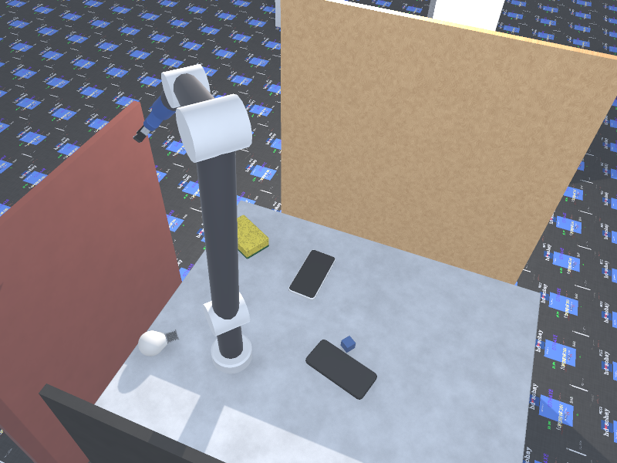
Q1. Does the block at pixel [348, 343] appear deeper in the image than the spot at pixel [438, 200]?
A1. No

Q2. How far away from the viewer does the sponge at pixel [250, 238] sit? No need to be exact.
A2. 1.3 metres

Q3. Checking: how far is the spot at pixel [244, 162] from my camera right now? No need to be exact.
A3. 2.8 metres

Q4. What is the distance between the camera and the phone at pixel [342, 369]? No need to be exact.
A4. 1.1 metres

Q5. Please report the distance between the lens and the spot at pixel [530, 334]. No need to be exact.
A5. 1.2 metres

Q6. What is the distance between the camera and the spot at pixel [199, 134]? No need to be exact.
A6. 0.6 metres

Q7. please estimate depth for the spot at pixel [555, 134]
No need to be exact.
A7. 1.3 metres

